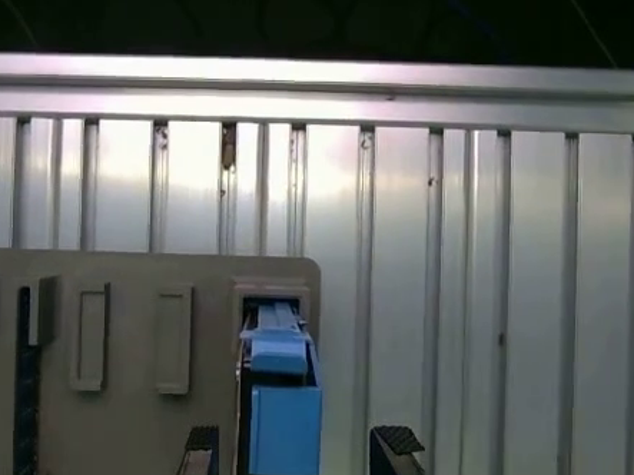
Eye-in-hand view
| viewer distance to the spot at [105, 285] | 30.2 cm |
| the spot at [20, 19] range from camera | 110.7 cm |
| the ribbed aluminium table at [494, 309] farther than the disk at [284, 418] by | 17.6 cm |
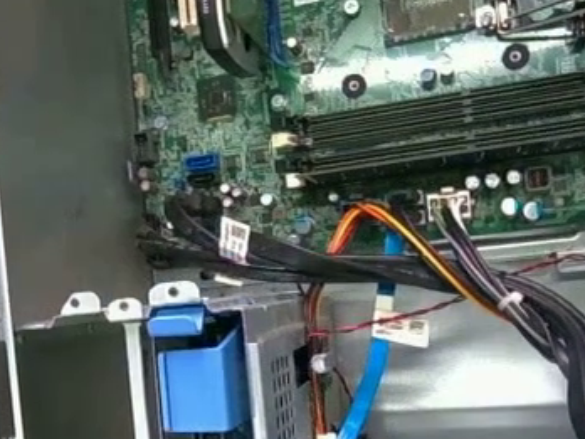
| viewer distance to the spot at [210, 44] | 29.2 cm |
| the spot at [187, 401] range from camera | 20.4 cm |
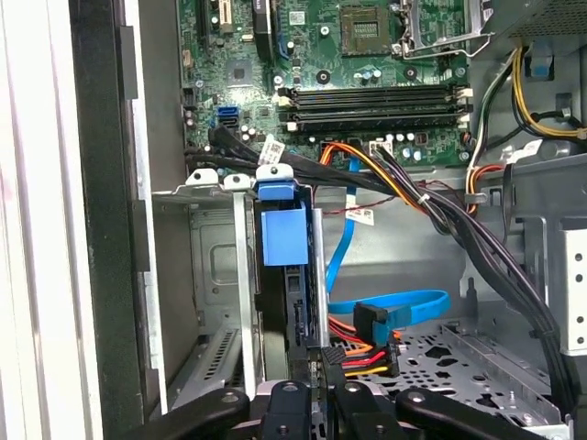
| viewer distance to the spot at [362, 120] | 29.6 cm |
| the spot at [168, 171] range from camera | 24.3 cm |
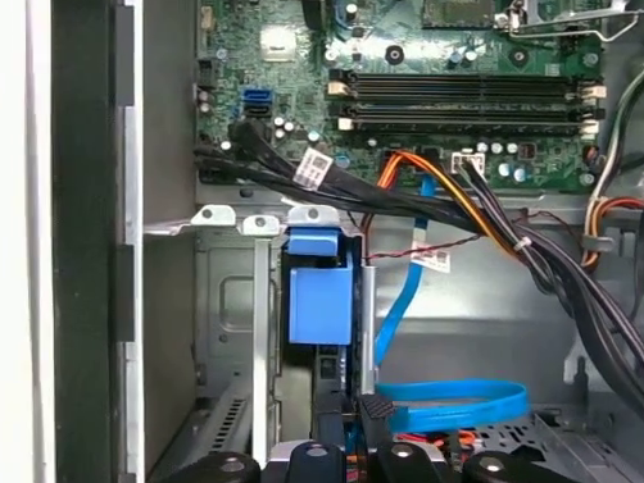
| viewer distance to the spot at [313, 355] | 18.2 cm |
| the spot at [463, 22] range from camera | 30.1 cm |
